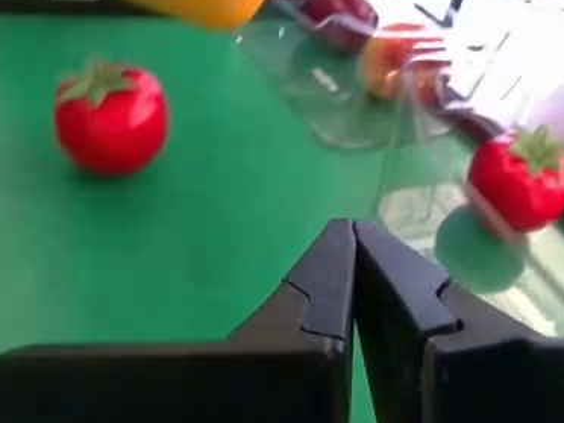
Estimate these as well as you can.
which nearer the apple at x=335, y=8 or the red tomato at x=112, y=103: The red tomato.
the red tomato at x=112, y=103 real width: 6.1 cm.
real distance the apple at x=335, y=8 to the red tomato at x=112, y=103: 28.0 cm.
